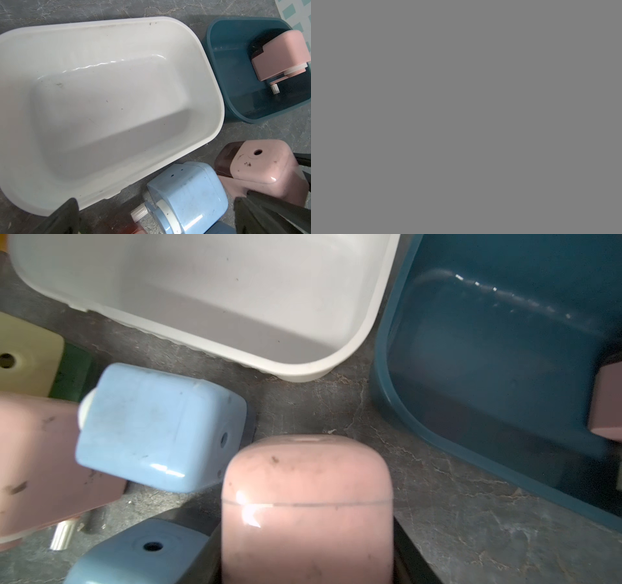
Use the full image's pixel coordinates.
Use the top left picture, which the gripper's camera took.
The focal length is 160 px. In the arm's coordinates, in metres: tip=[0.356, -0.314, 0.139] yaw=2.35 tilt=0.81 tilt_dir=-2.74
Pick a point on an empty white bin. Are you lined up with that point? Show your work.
Empty white bin: at (73, 24)
Where the gripper would land if lowered straight down: (120, 185)
Error right in the image ≈ -0.067 m
Error up in the image ≈ 0.154 m
Image right, in the arm's axes = (cos(yaw), sin(yaw)) = (cos(2.35), sin(2.35)) = (-0.703, 0.711)
Image up, in the arm's axes = (-sin(yaw), cos(yaw)) = (-0.711, -0.703)
Move = error right · image right + error up · image up = -0.067 · (-0.703, 0.711) + 0.154 · (-0.711, -0.703) = (-0.062, -0.156) m
Target = tip + move = (0.356, -0.314) + (-0.062, -0.156) = (0.294, -0.470) m
Length of the move = √((-0.062)² + (-0.156)²) = 0.168 m
Lined up (within 0.02 m)? 0.168 ≥ 0.02, so no
